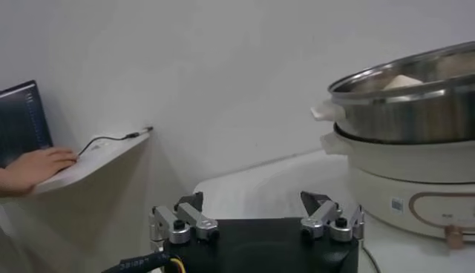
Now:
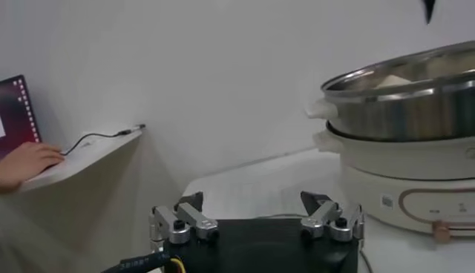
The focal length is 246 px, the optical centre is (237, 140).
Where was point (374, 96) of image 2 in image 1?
[383, 97]
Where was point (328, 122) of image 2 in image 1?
[336, 124]
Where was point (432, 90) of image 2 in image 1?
[443, 92]
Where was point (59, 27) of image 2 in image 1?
[69, 33]
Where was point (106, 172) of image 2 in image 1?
[115, 174]
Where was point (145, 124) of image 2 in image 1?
[152, 126]
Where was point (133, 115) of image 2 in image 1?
[141, 118]
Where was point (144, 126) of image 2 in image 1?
[152, 129]
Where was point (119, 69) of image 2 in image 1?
[127, 73]
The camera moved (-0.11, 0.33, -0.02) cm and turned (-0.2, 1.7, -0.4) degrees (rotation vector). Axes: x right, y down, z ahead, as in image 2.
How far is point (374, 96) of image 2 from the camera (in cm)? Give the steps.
Same point in image 1: (383, 97)
Lens distortion: small
Corrected for the turn = (383, 97) rotated by (0.2, -1.7, 0.4) degrees = (374, 98)
Parallax in y = 98 - 96 = 2 px, too small to triangulate
Depth by eye ~ 31.1 cm
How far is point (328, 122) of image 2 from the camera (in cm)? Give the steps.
Same point in image 1: (336, 124)
Lens distortion: small
Corrected for the turn = (336, 124) rotated by (0.2, -1.7, 0.4) degrees = (328, 124)
Parallax in y = 124 - 122 = 2 px, too small to triangulate
Depth by eye ~ 44.5 cm
